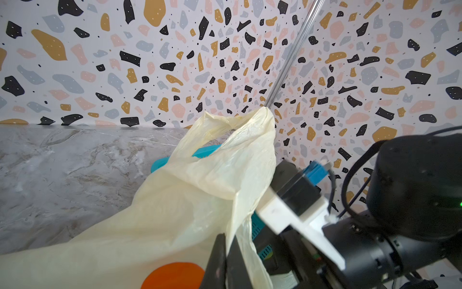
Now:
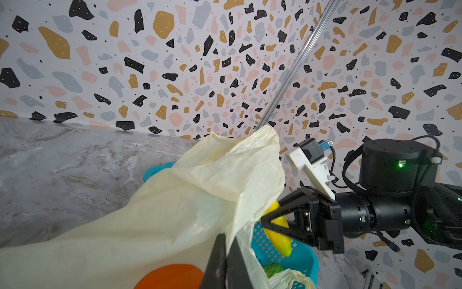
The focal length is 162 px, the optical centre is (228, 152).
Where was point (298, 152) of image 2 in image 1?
moved
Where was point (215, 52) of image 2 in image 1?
[212, 34]
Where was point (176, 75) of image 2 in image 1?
[174, 64]
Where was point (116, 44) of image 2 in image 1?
[109, 38]
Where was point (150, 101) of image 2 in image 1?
[151, 94]
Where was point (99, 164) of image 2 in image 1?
[108, 162]
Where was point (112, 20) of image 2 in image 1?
[102, 13]
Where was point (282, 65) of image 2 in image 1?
[285, 40]
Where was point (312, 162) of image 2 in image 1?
moved
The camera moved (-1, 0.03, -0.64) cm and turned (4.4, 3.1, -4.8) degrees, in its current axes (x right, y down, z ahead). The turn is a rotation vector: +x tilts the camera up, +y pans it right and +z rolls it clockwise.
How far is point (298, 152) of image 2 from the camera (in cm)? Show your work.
Same point in image 1: it moved, so can't triangulate
Estimated depth ≈ 24.2 cm
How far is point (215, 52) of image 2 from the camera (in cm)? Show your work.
Same point in image 1: (212, 34)
Lens distortion: small, but non-square pixels can throw off triangulation
Estimated depth ≈ 58.3 cm
